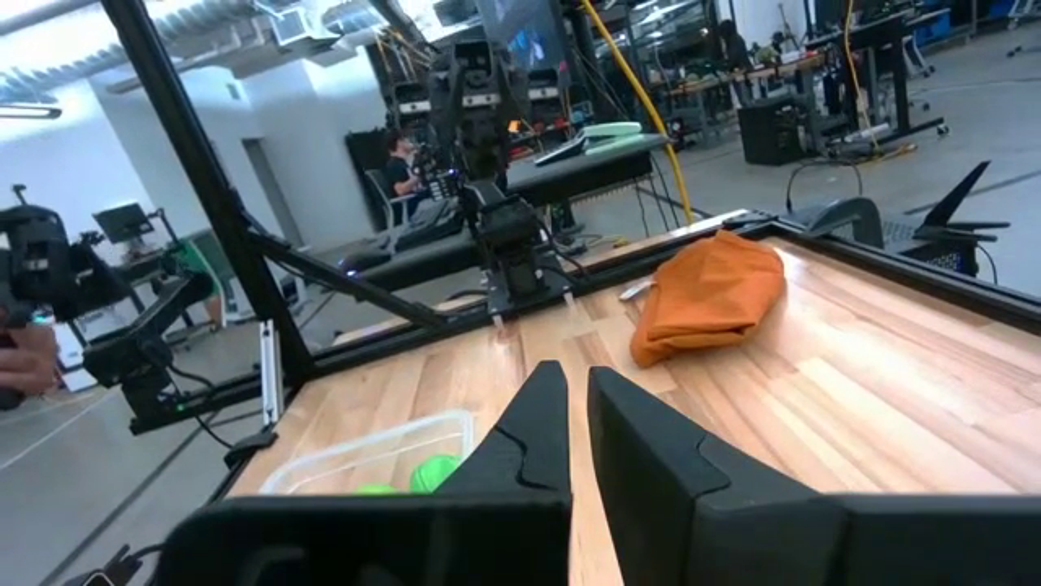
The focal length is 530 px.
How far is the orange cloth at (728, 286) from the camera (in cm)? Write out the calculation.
Actual size ≈ 15.7 cm
Edges: (645, 309), (783, 272)
Size in pixels = √((783 − 645)² + (309 − 272)²) = 143 px
Distance from the camera = focal length × actual size / size in pixels = 530 × 15.7 / 143 = 58.2 cm
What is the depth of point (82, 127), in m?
3.904
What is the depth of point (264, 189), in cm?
501.5
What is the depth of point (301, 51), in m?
4.791
